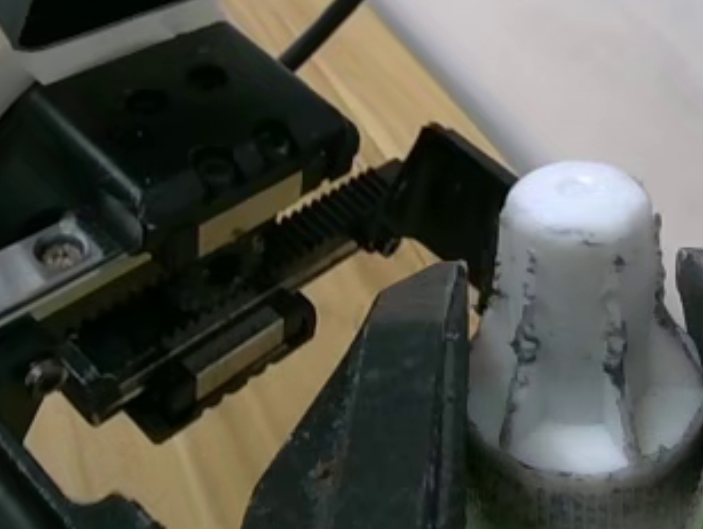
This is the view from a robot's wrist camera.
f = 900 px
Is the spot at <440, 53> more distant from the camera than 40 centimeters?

yes

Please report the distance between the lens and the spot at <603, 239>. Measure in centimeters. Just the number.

7.9

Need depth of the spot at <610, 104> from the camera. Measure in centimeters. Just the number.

38.0

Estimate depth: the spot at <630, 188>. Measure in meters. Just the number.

0.083

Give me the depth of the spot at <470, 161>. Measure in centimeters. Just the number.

15.6

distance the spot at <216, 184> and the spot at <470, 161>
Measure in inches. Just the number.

1.9

